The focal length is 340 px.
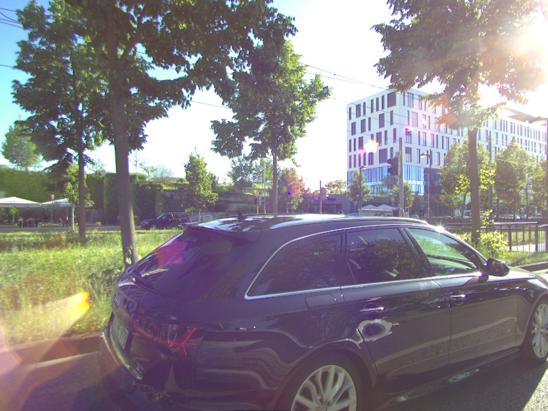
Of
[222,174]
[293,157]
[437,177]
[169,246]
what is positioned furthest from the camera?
[222,174]

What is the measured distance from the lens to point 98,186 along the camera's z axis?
47080 millimetres

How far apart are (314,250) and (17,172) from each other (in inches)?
2046

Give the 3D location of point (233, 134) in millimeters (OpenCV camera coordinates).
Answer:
(-2301, -3816, 18803)

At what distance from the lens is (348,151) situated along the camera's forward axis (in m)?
76.4

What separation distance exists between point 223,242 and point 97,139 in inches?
676

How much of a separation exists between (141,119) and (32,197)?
4805cm

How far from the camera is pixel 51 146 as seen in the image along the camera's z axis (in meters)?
13.5

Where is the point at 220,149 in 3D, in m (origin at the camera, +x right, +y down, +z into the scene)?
(-3.08, -3.09, 19.13)

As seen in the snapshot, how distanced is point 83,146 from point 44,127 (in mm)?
1836

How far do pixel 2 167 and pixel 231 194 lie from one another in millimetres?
30558

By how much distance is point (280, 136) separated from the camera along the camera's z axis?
2115 cm

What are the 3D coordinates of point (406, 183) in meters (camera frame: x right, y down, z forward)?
(17.28, -2.78, 45.27)

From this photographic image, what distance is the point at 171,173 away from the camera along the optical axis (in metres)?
48.9

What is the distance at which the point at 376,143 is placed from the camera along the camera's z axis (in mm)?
70627

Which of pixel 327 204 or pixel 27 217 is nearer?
pixel 27 217

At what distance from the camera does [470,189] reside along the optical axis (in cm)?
1069

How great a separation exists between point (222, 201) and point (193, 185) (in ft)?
60.0

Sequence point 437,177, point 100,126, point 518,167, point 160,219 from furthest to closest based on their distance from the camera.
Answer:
point 518,167, point 437,177, point 100,126, point 160,219

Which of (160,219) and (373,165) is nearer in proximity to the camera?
(160,219)

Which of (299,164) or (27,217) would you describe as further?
(27,217)

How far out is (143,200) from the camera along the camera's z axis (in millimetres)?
45405

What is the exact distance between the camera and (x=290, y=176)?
34.4 metres
